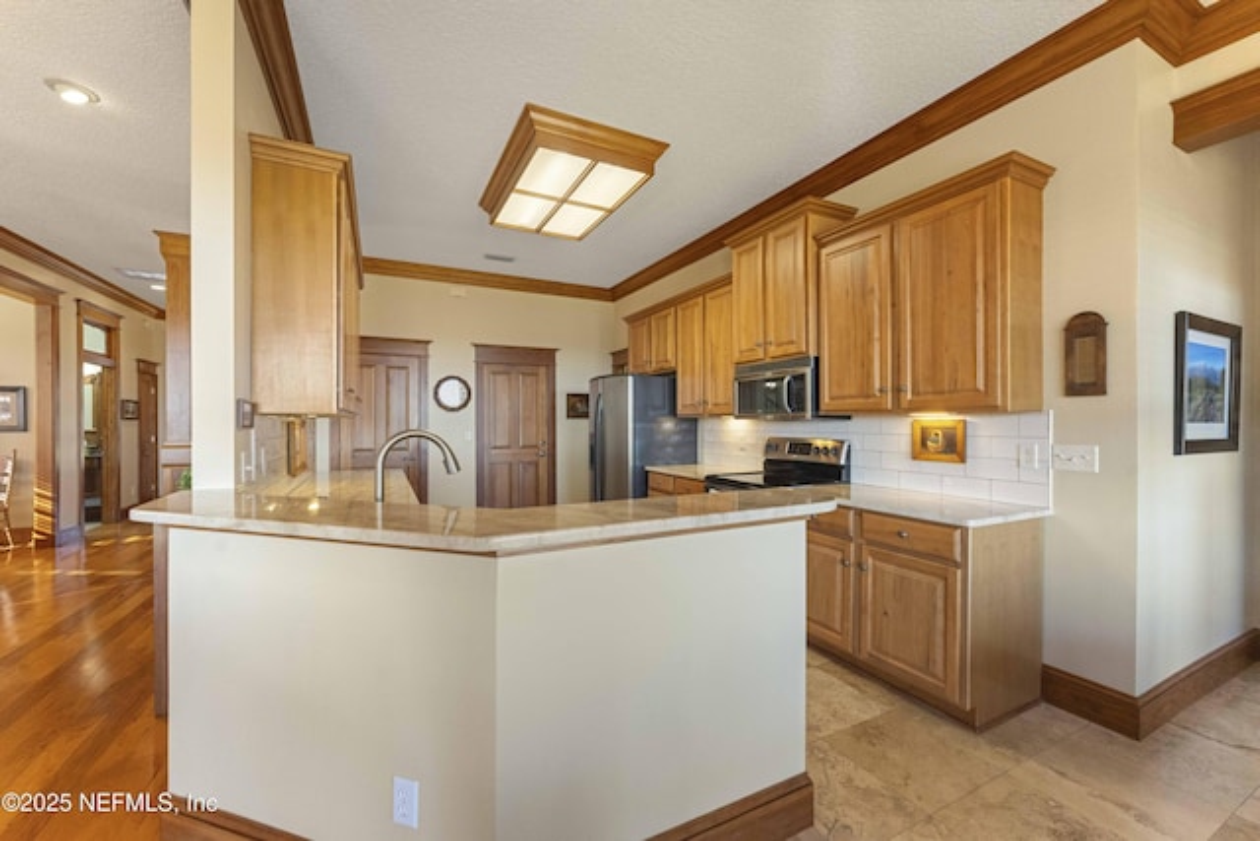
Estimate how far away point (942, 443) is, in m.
2.789
